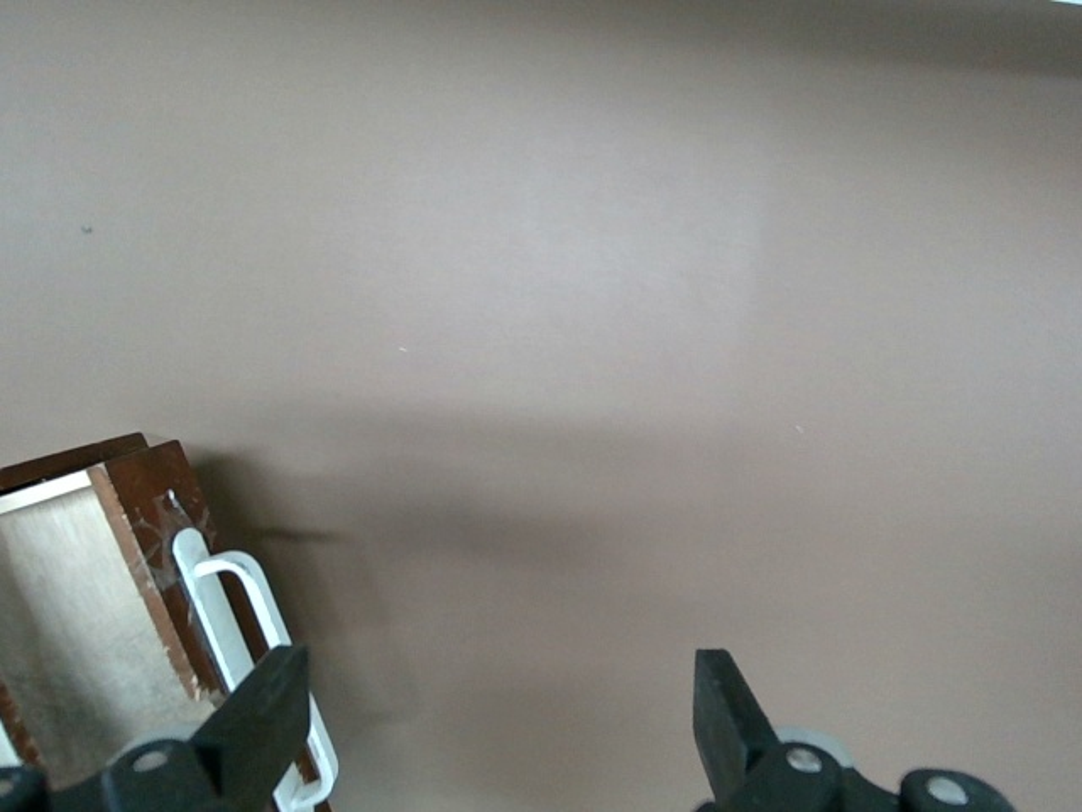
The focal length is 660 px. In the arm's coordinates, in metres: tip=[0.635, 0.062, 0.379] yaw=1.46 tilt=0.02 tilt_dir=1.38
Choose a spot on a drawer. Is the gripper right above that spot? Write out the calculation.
Drawer: pixel (76, 628)
Going straight down, the gripper lands at: (519, 400)
Offset right in the picture ~ -0.282 m
Offset up in the picture ~ -0.123 m
Picture right, in the arm's axes = (cos(yaw), sin(yaw)) = (cos(1.46), sin(1.46)) = (0.111, 0.994)
Picture up, in the arm's axes = (-sin(yaw), cos(yaw)) = (-0.994, 0.111)
Move = offset right * picture right + offset up * picture up = -0.282 * (0.111, 0.994) + (-0.123) * (-0.994, 0.111) = (0.091, -0.294) m
New position = tip + move = (0.635, 0.062) + (0.091, -0.294) = (0.726, -0.232) m
Distance to move = sqrt(0.091**2 + (-0.294)**2) = 0.308 m
Lined up (within 0.02 m)? 0.308 >= 0.02, so no
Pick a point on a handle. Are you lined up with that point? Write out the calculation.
Handle: pixel (269, 608)
Going straight down, the gripper lands at: (519, 400)
Offset right in the picture ~ -0.163 m
Offset up in the picture ~ -0.117 m
Picture right, in the arm's axes = (cos(yaw), sin(yaw)) = (cos(1.46), sin(1.46)) = (0.111, 0.994)
Picture up, in the arm's axes = (-sin(yaw), cos(yaw)) = (-0.994, 0.111)
Move = offset right * picture right + offset up * picture up = -0.163 * (0.111, 0.994) + (-0.117) * (-0.994, 0.111) = (0.098, -0.175) m
New position = tip + move = (0.635, 0.062) + (0.098, -0.175) = (0.733, -0.113) m
Distance to move = sqrt(0.098**2 + (-0.175)**2) = 0.201 m
Lined up (within 0.02 m)? 0.201 >= 0.02, so no
